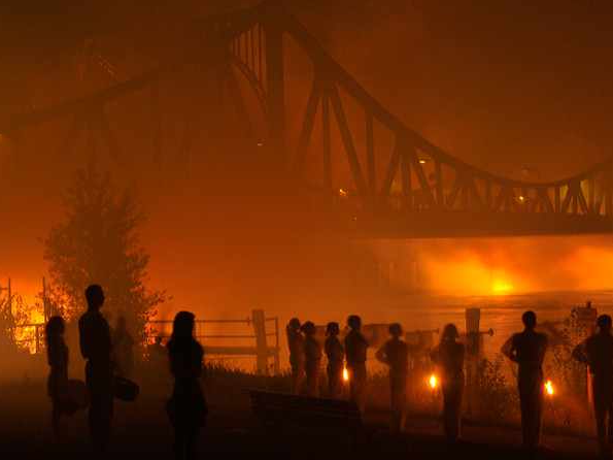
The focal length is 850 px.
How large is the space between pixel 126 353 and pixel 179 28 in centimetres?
5083

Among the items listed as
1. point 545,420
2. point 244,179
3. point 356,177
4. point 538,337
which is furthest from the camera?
point 356,177

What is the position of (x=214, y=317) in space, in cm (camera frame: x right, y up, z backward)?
(-420, -399, -3877)

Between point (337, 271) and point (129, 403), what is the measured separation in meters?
36.4

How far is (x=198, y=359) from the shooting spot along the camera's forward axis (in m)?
6.73

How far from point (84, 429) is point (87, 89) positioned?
41331 millimetres

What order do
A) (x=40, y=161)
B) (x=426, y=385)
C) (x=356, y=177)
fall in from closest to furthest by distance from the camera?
(x=426, y=385), (x=40, y=161), (x=356, y=177)

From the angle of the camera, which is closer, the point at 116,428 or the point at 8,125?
the point at 116,428

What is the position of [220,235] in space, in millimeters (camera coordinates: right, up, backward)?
(-4038, -265, -39937)

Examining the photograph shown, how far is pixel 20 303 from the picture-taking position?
24.3 meters

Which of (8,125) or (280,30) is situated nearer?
(8,125)

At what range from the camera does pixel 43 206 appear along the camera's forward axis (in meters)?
32.6

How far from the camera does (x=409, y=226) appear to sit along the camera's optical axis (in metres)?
50.3

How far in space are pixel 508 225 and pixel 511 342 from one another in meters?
52.2

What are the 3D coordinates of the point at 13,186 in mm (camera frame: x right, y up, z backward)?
(-11627, 1742, -33332)

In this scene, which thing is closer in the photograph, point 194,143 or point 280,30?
point 194,143

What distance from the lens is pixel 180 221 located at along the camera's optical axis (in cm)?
3834

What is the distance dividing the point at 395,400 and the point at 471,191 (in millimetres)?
59522

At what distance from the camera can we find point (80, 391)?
7.81 metres

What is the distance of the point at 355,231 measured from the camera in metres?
47.4

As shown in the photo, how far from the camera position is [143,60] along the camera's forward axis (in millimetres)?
55152

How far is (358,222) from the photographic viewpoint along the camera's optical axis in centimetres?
4818

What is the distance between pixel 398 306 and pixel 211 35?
2563 centimetres
